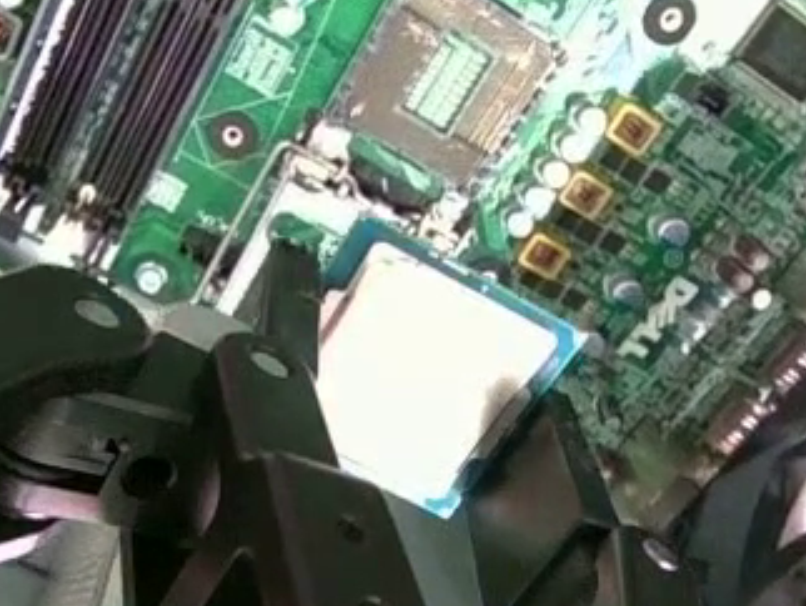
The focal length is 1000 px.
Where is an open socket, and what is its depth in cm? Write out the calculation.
Position in the image: (451, 68)
Opposite edges: (404, 151), (491, 0)
Size in pixels = sqrt((491 - 404)**2 + (151 - 0)**2) = 174 px
Real size ~ 3.9 cm
Depth = focal length * real size / size in pixels = 1000 * 3.9 / 174 = 22.4 cm
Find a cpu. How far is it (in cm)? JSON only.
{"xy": [444, 369], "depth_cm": 14.8}
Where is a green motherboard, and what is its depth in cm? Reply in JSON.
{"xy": [739, 189], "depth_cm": 24.9}
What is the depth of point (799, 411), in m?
0.222
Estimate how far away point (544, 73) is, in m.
0.232
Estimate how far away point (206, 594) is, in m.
0.096
